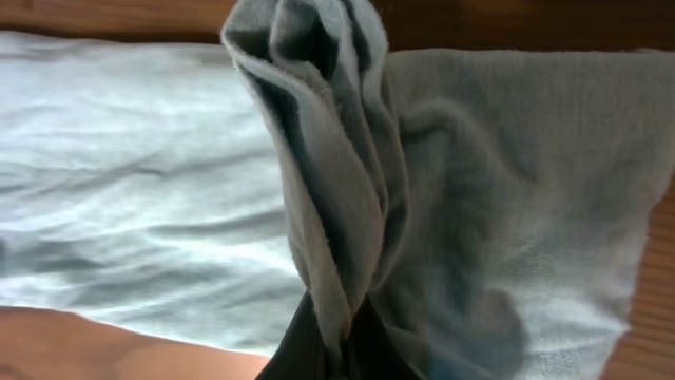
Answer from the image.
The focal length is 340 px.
Does the point at (350,303) lie farther from the camera than the point at (129,250)? Reply YES or NO.
NO.

Does the point at (576,103) lie farther from the camera than the point at (63,141)? Reply YES or NO.
NO.

The point at (129,62) is how far from the point at (576,103)? Round it.
approx 17 cm

